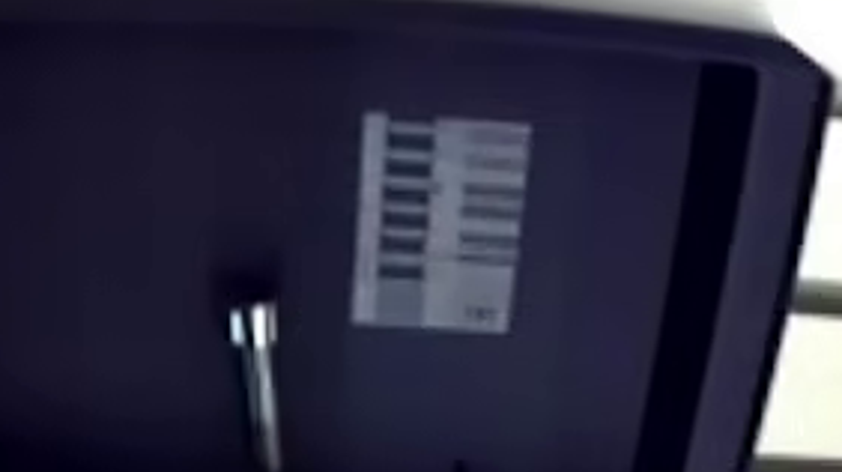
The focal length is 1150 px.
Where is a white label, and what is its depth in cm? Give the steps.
Position in the image: (443, 186)
Edge pixels: (358, 217), (522, 229)
Apparent span = √((522 − 358)² + (229 − 217)²) = 164 px
Real span ≈ 3.6 cm
Depth = focal length × real span ÷ apparent span = 1150 × 3.6 ÷ 164 = 25.2 cm
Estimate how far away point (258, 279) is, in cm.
25.9
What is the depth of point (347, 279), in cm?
25.9
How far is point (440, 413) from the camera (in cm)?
27.4
